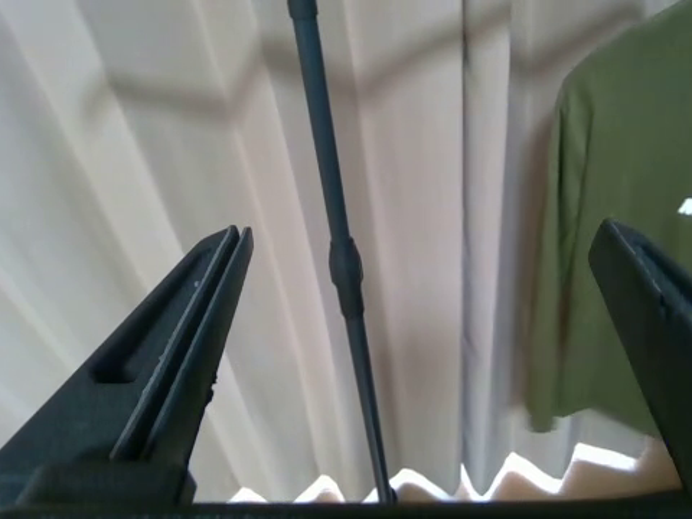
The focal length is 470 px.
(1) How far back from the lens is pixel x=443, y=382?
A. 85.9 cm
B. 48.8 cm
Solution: A. 85.9 cm
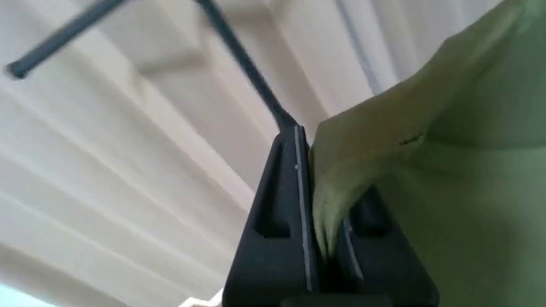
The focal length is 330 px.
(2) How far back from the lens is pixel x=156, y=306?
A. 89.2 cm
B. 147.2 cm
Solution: B. 147.2 cm
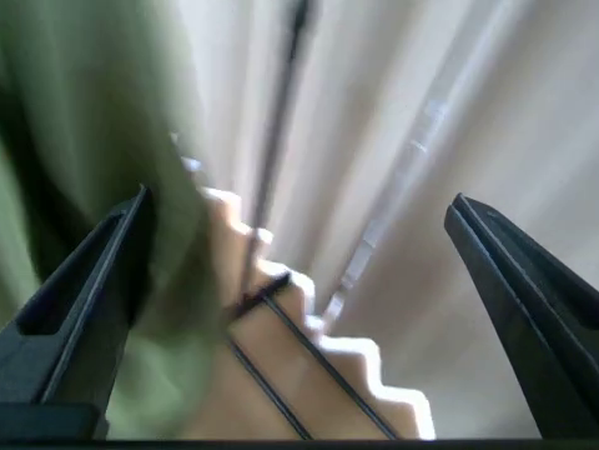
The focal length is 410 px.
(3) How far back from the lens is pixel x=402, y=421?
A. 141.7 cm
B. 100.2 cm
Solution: B. 100.2 cm
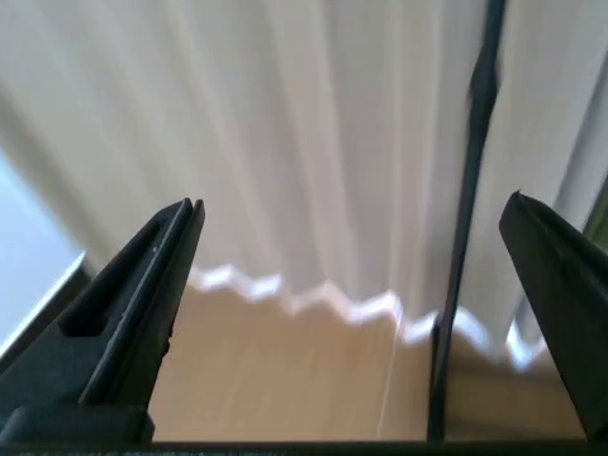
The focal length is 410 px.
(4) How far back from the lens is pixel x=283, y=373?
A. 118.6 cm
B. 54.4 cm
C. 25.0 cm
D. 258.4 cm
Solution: A. 118.6 cm
